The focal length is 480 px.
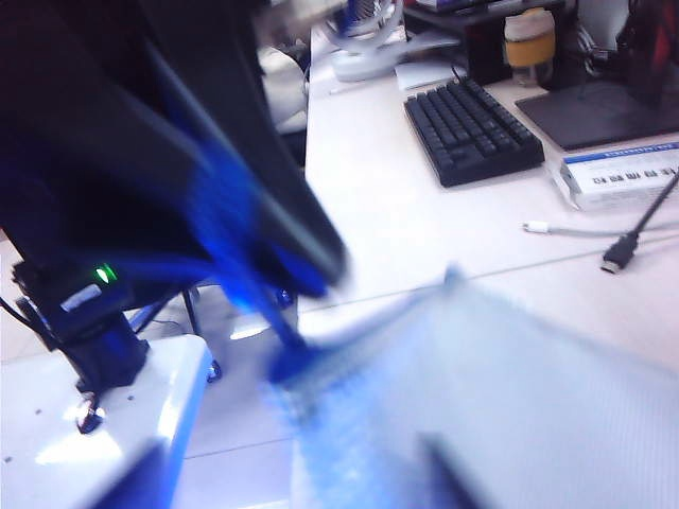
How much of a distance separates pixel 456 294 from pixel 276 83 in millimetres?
1603

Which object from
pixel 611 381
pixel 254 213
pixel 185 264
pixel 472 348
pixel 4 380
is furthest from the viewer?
pixel 4 380

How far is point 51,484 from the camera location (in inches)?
15.06

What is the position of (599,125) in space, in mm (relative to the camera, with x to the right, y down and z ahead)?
(358, -179, 683)

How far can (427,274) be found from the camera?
0.501 meters

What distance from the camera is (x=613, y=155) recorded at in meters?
0.576

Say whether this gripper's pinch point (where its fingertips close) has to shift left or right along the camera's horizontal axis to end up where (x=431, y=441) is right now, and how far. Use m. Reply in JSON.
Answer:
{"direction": "right", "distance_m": 0.068}

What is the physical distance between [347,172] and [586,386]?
0.505 m

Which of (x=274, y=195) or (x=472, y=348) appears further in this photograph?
(x=472, y=348)

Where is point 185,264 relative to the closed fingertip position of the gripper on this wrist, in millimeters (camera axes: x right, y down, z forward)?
(-25, -35, 8)

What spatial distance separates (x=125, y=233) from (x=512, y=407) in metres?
0.312

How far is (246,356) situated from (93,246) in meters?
1.501

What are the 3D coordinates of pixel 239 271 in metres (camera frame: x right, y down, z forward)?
(-0.021, 0.004, 0.093)

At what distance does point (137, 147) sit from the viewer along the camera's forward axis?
87mm

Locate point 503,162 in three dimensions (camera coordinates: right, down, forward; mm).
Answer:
(206, -118, 633)

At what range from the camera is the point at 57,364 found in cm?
51.3

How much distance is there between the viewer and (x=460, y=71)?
103.8 cm

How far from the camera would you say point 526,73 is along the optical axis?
0.911m

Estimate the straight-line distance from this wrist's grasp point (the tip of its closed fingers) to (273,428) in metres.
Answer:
1.287

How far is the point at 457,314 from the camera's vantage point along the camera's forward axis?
43.7cm

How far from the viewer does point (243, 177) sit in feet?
0.275

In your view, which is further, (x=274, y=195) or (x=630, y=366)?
(x=630, y=366)

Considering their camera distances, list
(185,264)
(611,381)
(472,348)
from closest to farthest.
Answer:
1. (185,264)
2. (611,381)
3. (472,348)

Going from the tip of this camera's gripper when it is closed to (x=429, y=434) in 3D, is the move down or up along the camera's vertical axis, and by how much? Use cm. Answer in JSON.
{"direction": "down", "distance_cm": 9.1}

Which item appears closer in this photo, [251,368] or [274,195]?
[274,195]

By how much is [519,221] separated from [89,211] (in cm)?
49.8

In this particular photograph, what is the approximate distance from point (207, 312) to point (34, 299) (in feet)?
4.803
